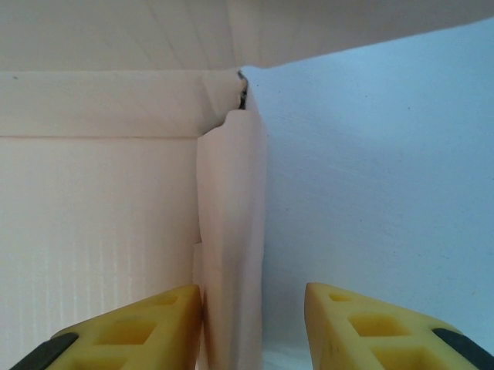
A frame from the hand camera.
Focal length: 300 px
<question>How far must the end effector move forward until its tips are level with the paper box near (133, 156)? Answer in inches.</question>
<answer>Around 0.7in to go.</answer>
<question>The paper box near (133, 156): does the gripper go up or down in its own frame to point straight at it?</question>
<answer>Move up.</answer>
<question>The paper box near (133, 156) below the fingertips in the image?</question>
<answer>No.</answer>
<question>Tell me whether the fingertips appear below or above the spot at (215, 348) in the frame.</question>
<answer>The fingertips appear above the spot at (215, 348) in the frame.</answer>
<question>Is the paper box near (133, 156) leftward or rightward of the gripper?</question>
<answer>Easy: left.</answer>
